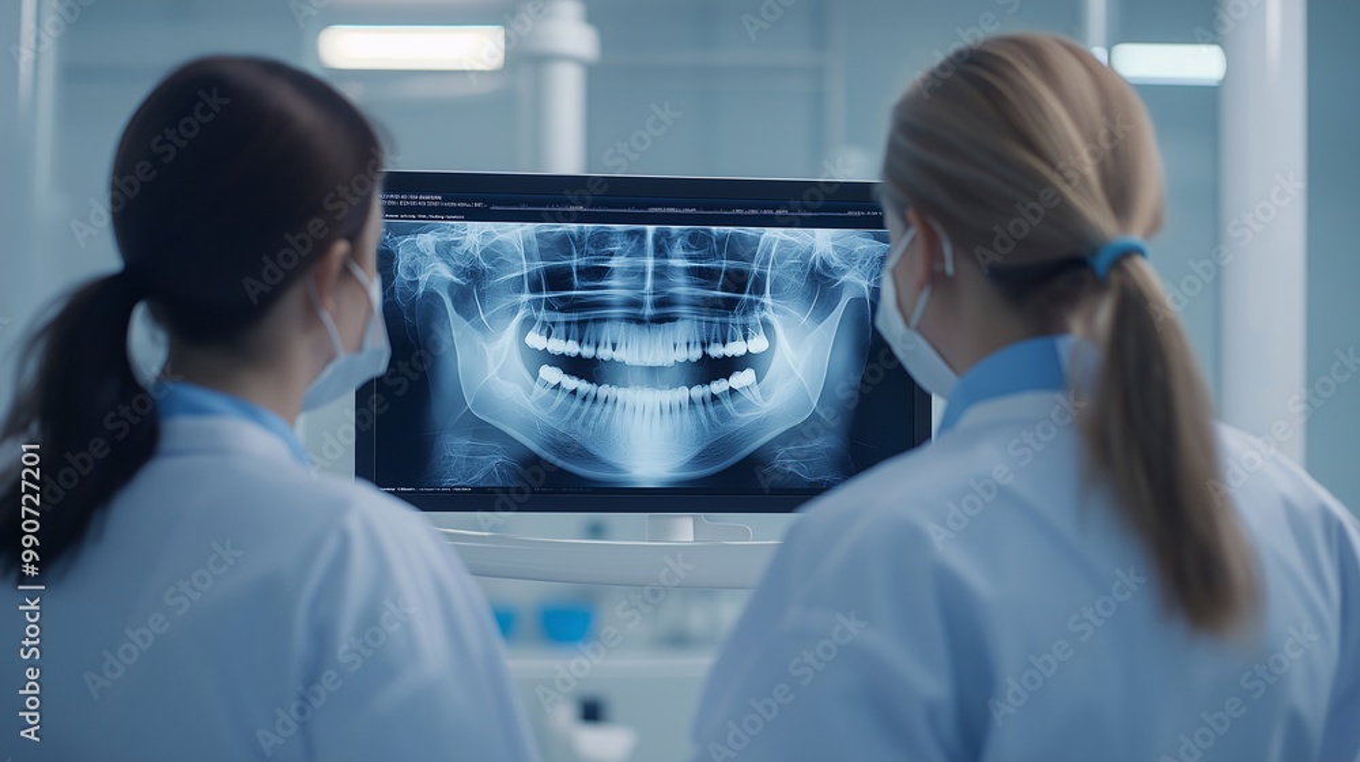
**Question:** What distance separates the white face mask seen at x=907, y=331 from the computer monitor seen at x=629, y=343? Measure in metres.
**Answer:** Straight line: 0.49 m.

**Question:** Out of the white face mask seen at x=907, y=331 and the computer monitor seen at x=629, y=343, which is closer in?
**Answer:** Should be the white face mask.

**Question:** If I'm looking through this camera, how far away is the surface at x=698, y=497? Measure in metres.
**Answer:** Depth: 1.73 m.

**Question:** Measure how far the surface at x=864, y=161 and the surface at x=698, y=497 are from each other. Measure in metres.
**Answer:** Around 0.74 m.

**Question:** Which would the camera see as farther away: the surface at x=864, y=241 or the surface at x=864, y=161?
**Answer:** That's the surface at x=864, y=161.

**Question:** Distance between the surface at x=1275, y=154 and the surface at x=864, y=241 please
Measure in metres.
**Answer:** 0.51 m or so.

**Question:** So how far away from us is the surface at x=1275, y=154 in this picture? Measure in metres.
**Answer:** About 1.91 m from the camera.

